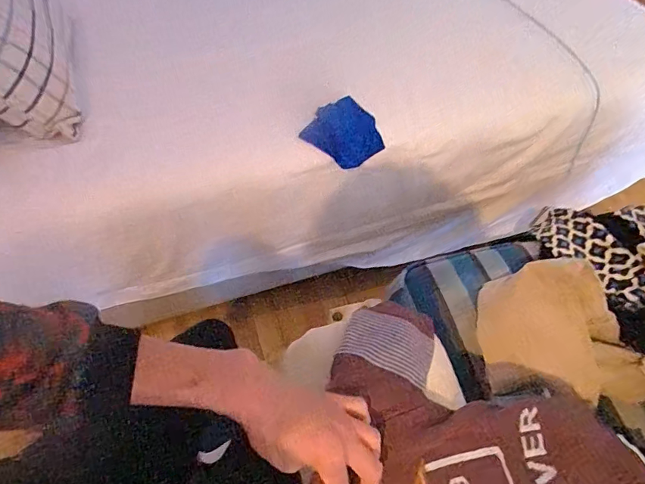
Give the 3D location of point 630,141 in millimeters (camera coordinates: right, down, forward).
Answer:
(728, -237, 1051)

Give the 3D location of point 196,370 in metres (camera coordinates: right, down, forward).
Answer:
(-0.097, 0.099, 0.343)

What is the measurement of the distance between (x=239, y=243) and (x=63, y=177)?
0.36 meters

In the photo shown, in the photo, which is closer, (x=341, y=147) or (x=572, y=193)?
(x=341, y=147)

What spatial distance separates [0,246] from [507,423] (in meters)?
0.90

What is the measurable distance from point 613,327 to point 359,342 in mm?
429

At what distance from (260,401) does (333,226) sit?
0.67 m

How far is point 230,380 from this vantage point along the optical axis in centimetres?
35.4

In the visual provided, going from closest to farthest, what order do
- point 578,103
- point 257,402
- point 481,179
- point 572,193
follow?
point 257,402, point 578,103, point 481,179, point 572,193

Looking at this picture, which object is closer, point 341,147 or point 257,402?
point 257,402

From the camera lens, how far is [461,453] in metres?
0.44

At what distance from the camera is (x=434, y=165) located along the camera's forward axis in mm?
980

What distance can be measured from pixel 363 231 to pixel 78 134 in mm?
637

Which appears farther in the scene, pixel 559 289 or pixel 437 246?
pixel 437 246

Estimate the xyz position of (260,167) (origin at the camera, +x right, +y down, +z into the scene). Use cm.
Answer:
(-12.0, -14.5, 86.2)

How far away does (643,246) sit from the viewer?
0.74 meters

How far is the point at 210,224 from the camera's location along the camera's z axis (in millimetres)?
885

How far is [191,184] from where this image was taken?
2.745ft

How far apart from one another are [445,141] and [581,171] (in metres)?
0.43

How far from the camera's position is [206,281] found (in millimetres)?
1005

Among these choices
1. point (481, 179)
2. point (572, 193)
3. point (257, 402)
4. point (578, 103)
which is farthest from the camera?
point (572, 193)

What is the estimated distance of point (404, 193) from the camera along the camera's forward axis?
3.322 ft

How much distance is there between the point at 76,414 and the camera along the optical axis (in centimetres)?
29.6
